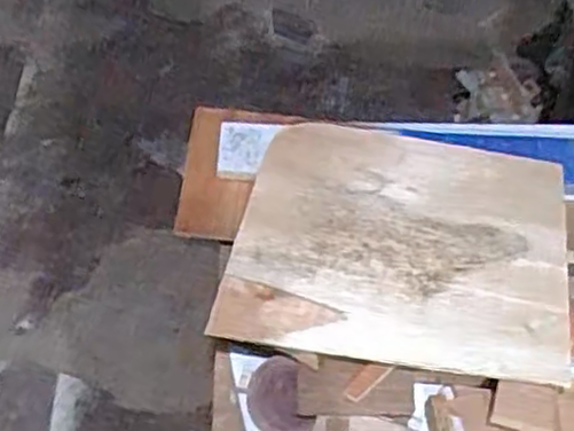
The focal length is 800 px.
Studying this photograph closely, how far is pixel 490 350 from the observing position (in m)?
0.740

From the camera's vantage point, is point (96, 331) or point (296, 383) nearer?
point (296, 383)

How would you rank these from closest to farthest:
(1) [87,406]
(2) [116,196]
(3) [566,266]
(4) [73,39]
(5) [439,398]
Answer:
(5) [439,398]
(3) [566,266]
(1) [87,406]
(2) [116,196]
(4) [73,39]

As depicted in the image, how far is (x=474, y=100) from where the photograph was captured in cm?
200.5

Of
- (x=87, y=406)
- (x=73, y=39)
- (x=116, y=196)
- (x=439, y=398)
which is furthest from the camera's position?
(x=73, y=39)

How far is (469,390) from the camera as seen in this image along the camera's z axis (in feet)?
2.441

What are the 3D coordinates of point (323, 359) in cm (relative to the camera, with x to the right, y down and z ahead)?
(3.5, 13.5, 74.6)

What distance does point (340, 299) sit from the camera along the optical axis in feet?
2.532

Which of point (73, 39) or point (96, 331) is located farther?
point (73, 39)

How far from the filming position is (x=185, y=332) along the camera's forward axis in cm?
168.7

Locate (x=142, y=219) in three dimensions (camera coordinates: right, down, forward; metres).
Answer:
(-0.301, 0.011, 1.777)

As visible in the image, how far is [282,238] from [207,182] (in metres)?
0.138

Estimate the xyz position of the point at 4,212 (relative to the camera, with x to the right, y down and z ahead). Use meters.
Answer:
(-0.592, -0.002, 1.814)

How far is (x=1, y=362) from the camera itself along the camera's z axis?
1.605 m

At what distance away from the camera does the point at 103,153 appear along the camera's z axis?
6.027ft

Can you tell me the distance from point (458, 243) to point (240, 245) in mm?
225

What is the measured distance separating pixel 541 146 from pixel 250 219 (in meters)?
0.372

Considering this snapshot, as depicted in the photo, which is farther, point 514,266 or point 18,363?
point 18,363

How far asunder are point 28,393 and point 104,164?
0.518 metres

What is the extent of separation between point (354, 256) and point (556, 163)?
0.290 metres

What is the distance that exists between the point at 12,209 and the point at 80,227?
0.149 m

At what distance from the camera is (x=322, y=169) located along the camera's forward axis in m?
0.893

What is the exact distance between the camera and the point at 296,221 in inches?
33.04
